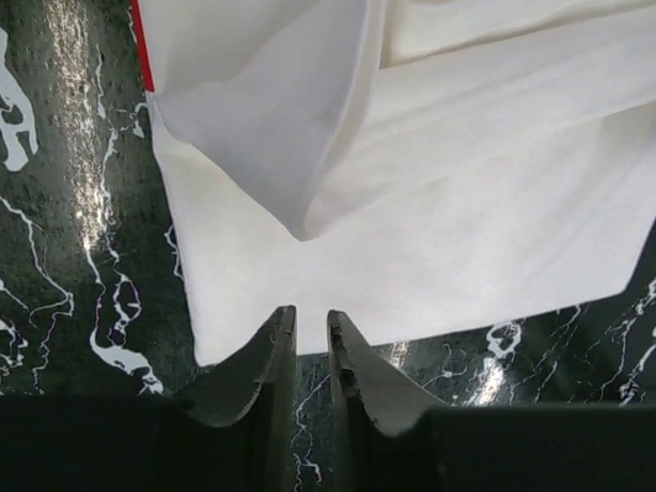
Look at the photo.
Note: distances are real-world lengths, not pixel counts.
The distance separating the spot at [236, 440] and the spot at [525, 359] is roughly 31 cm.
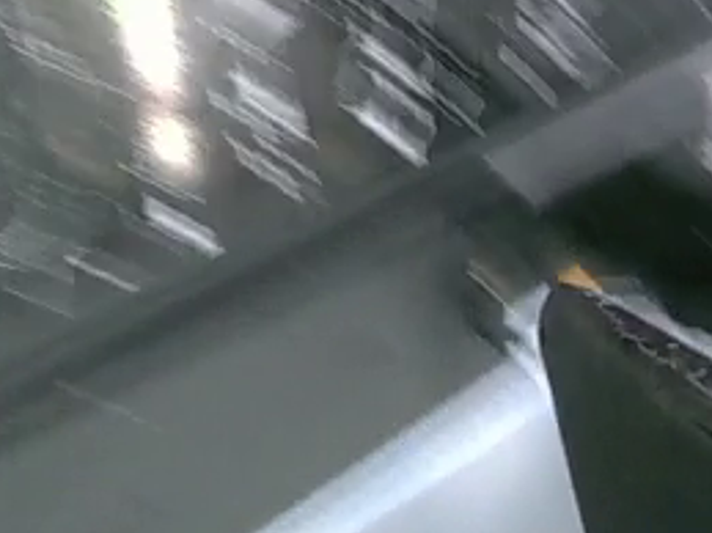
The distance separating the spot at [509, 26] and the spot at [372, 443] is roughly 20 cm.
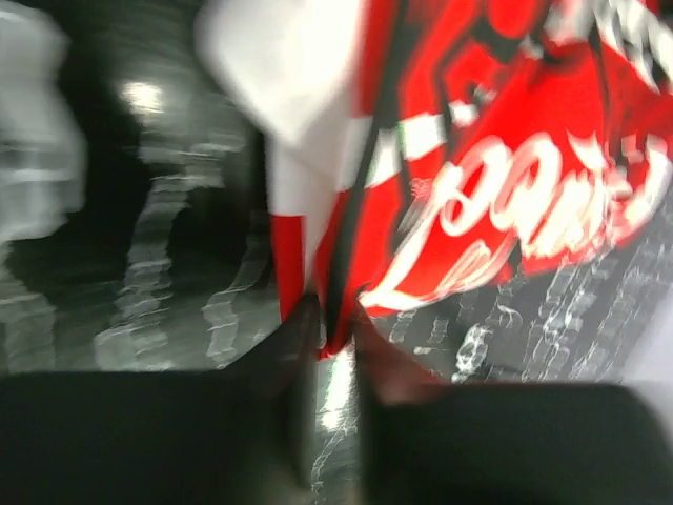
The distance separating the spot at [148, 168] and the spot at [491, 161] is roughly 12 cm.
